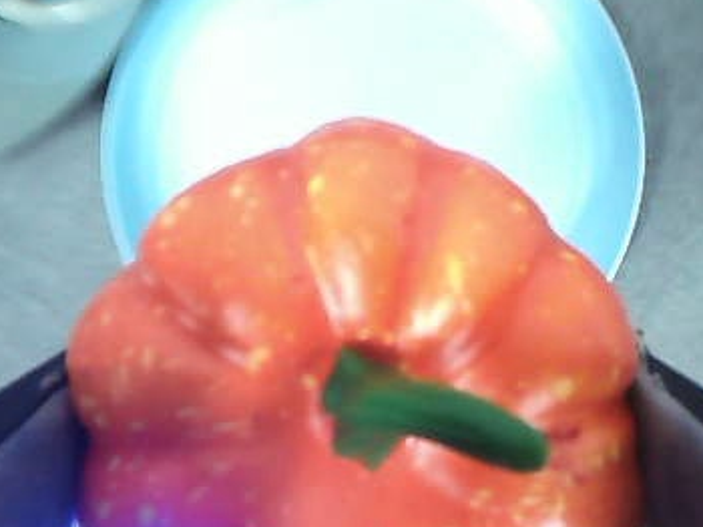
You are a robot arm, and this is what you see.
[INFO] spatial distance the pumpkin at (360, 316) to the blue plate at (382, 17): 275 millimetres.
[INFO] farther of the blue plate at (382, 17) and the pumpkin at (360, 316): The blue plate.
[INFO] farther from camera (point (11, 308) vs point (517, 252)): Point (11, 308).
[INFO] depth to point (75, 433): 114 millimetres.
